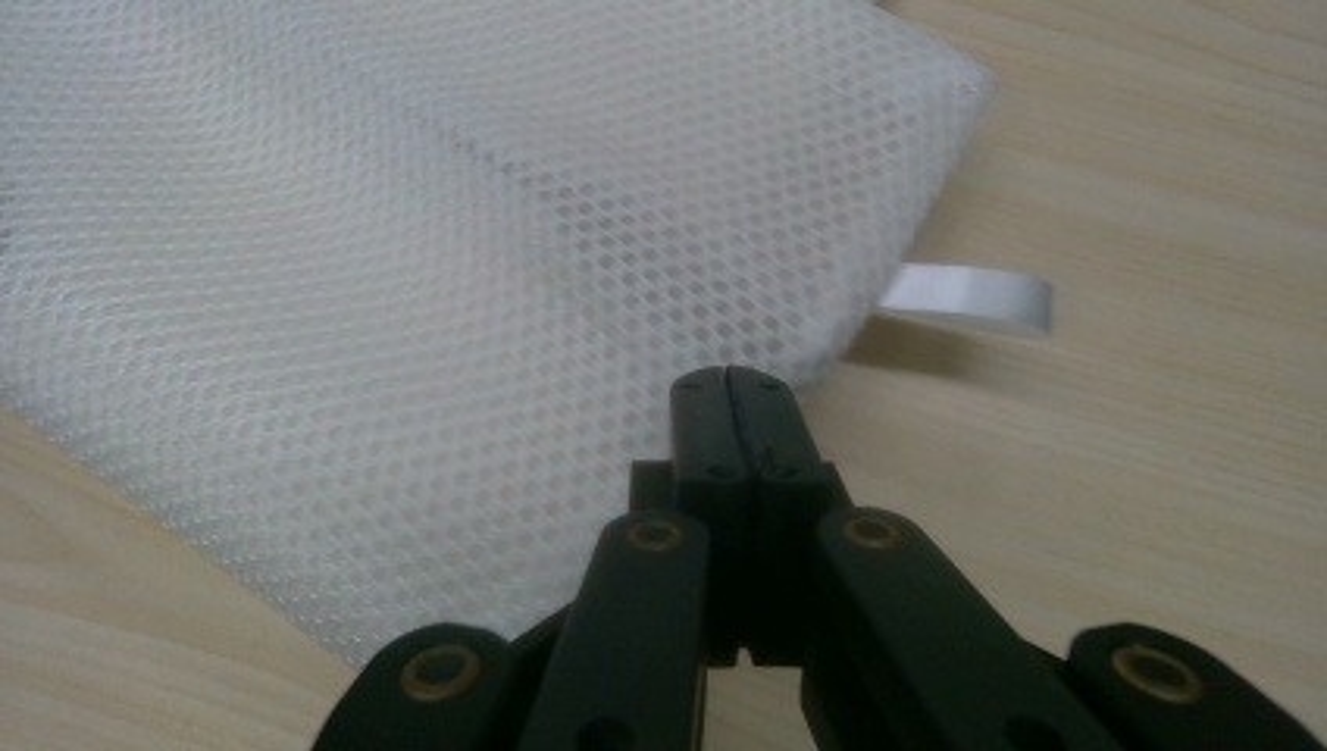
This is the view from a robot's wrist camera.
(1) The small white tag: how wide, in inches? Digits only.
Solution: 0.5
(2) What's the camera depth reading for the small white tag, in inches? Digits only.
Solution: 5.7
